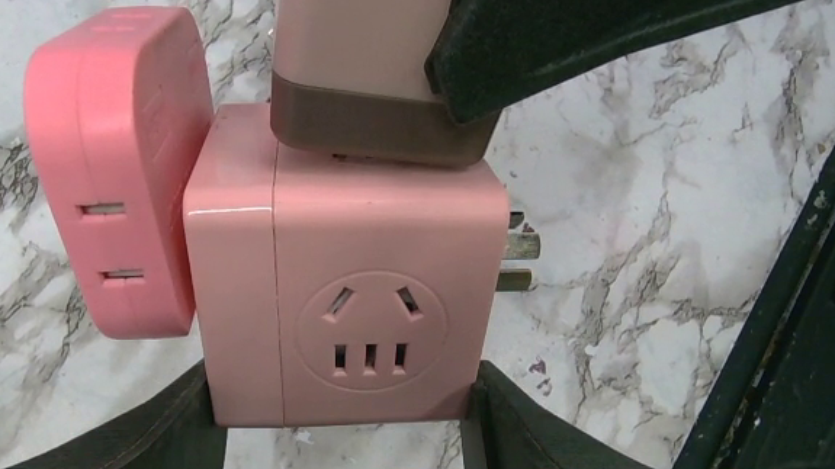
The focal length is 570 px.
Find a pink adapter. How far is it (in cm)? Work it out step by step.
Position in the image: (344, 275)
Opposite edges: (190, 265), (500, 265)
Size in the image = 500 - 190 = 310 px
Physical size ~ 5.9 cm
Distance = focal length * physical size / size in the image = 570 * 5.9 / 310 = 10.8 cm
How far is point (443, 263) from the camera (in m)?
0.111
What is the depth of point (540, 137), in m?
0.348
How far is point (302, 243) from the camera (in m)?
0.105
